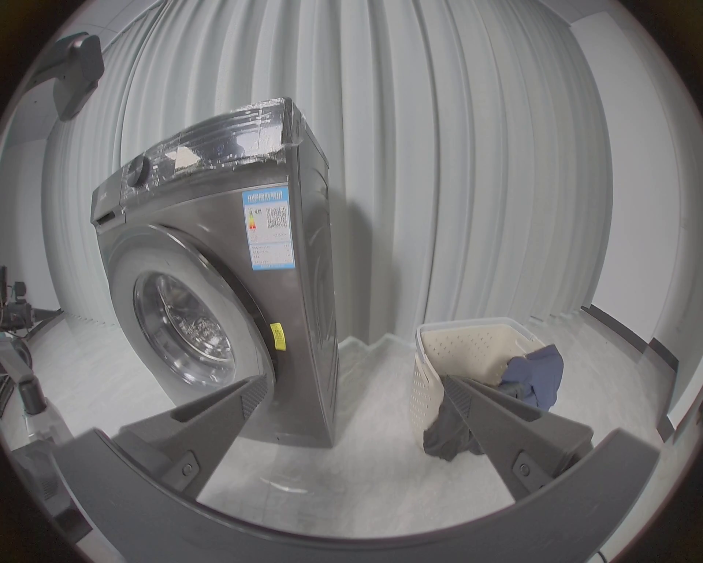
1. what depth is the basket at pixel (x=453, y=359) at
59.5 cm
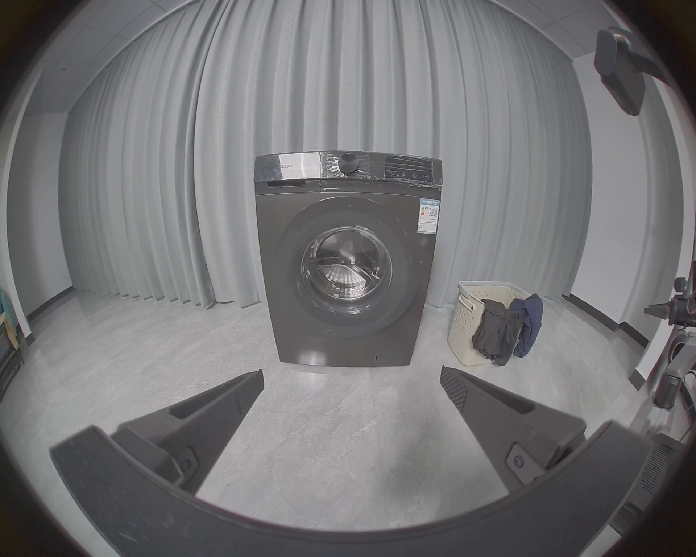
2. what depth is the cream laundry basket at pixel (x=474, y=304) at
70.3 cm
